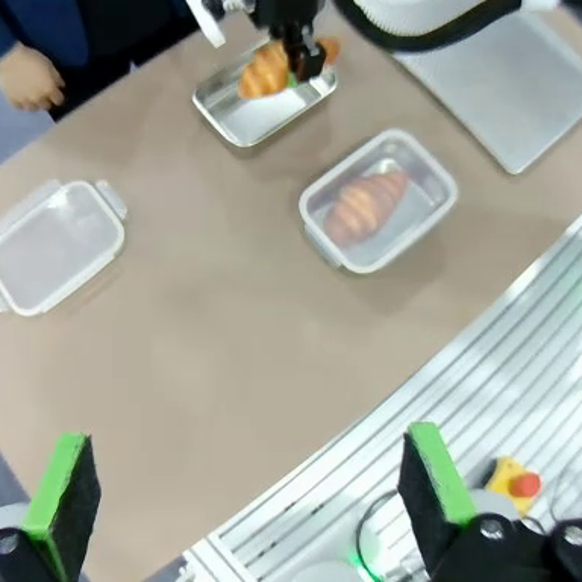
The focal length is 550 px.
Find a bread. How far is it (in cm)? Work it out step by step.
Position in the image: (369, 199)
Endpoints: (343, 188), (386, 220)
Apparent size = sqrt((386 - 343)^2 + (220 - 188)^2) = 54 px
Physical size: about 7.0 cm
Distance = focal length * physical size / apparent size = 550 * 7.0 / 54 = 71.3 cm
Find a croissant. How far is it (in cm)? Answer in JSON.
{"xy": [265, 76], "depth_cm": 62.6}
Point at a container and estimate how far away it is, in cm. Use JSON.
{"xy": [429, 197], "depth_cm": 71.9}
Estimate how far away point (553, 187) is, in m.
0.735
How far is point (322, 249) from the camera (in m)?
0.669
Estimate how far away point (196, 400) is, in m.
0.675
